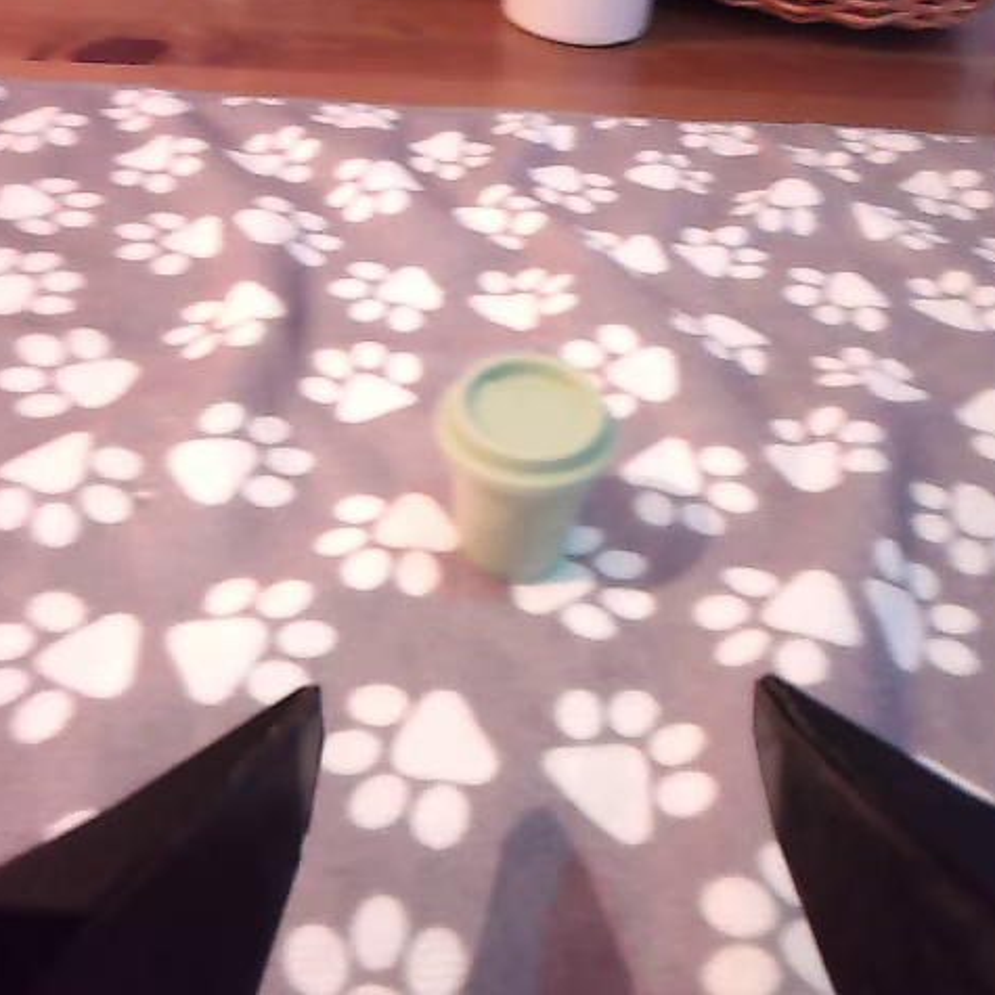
Prompt: If a marble started at the paw-print table cloth at (147, 334) and rolled straight toward the left edge of the photo, would it cross the photo's centre line?
Response: no

Prompt: For someone facing the lens head-on, which arm, left or right, could reach the paw-print table cloth at (147, 334) without crossing their body?
Response: right

